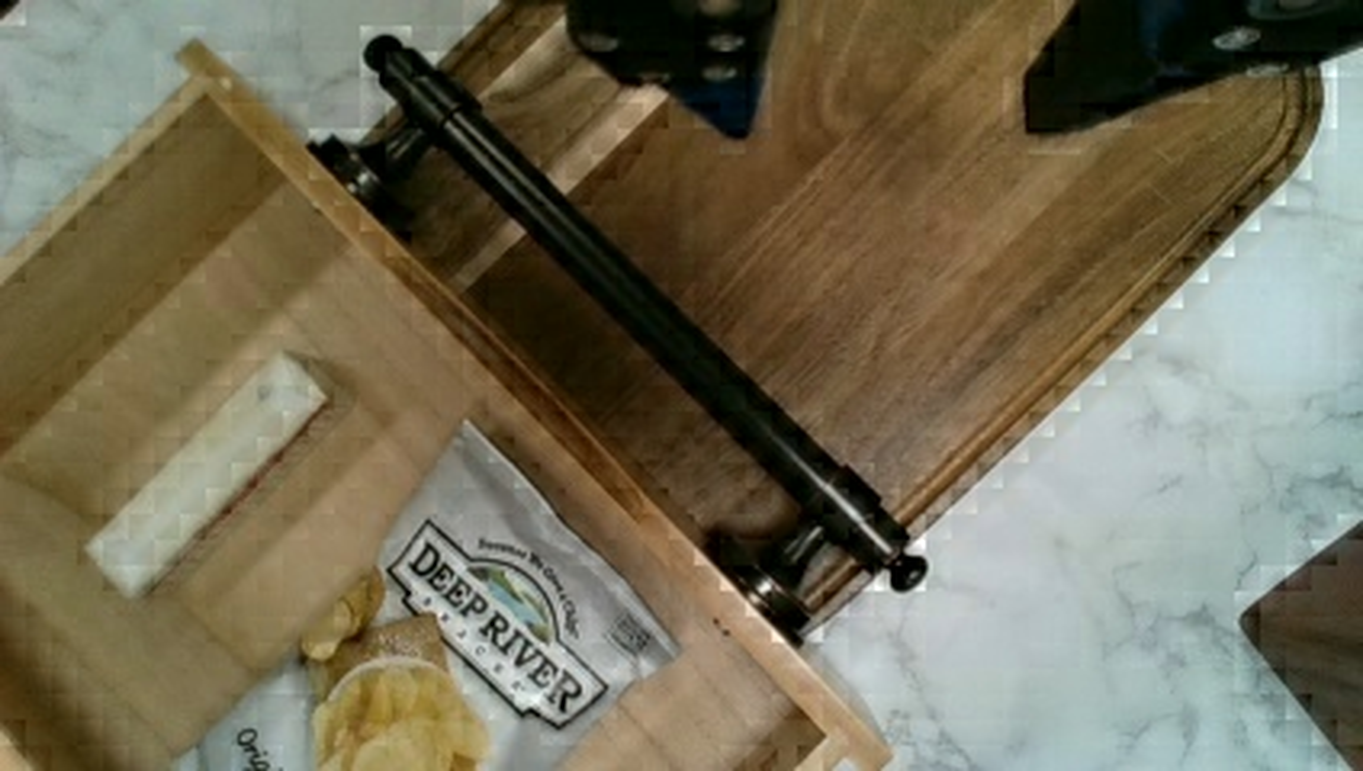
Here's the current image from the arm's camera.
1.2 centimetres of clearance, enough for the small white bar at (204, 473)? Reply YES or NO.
NO
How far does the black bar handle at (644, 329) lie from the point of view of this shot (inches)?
Around 15.0 inches.
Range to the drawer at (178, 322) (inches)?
It's about 17.5 inches away.
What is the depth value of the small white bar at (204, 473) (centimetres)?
It's roughly 40.2 centimetres from the lens.
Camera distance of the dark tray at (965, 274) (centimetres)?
44.4 centimetres, roughly.
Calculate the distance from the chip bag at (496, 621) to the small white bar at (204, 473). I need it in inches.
Approximately 5.2 inches.
